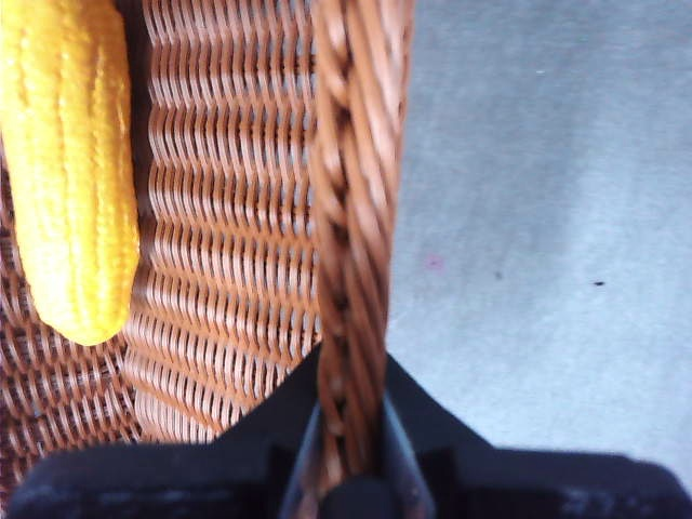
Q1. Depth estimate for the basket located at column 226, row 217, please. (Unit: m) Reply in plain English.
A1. 0.193 metres.

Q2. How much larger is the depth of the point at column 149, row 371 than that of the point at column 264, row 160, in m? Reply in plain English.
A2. The gap is 0.050 metres.

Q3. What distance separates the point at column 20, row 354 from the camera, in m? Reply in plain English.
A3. That's 0.227 metres.

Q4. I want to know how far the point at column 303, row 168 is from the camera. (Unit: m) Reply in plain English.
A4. It's roughly 0.171 metres from the lens.

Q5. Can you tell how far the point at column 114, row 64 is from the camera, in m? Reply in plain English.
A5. It's roughly 0.190 metres from the lens.

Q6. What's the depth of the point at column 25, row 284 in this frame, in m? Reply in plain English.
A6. The point at column 25, row 284 sits about 0.224 metres away.

